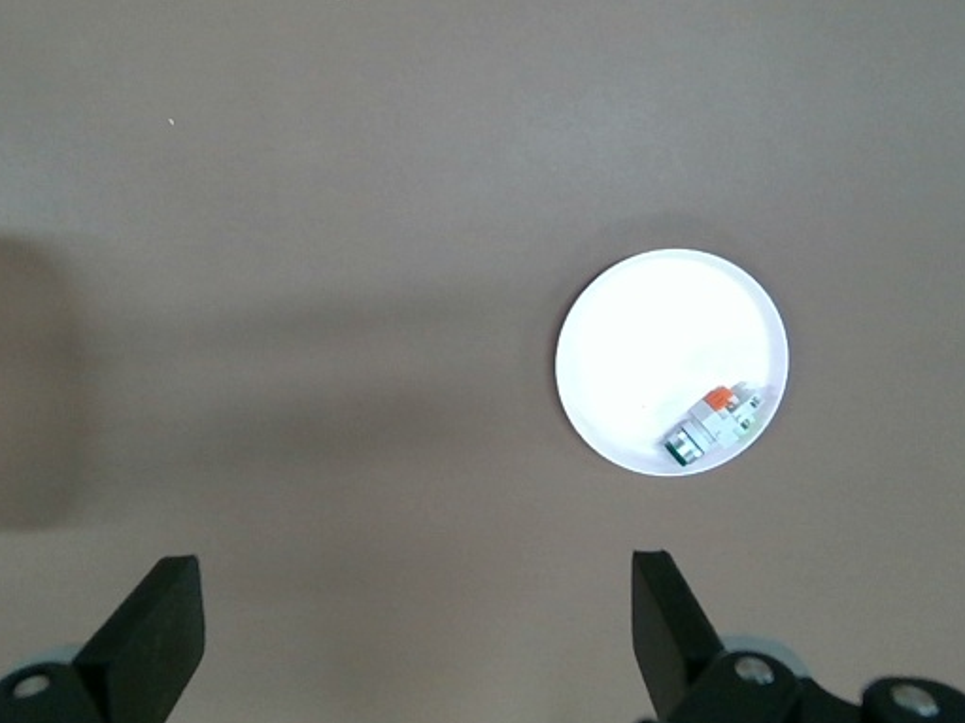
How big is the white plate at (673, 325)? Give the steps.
Physical span ~ 18.6 cm
Edges: (556, 362), (788, 362)
Span in pixels = 788 - 556 = 232 px
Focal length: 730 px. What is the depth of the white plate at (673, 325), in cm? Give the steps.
Depth = focal length * physical span / span in pixels = 730 * 18.6 / 232 = 58.5 cm
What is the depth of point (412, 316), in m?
0.60
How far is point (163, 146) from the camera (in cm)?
58.7
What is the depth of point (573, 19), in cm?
56.7
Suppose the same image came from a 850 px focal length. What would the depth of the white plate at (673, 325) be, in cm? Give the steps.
Depth = focal length * physical span / span in pixels = 850 * 18.6 / 232 = 68.1 cm
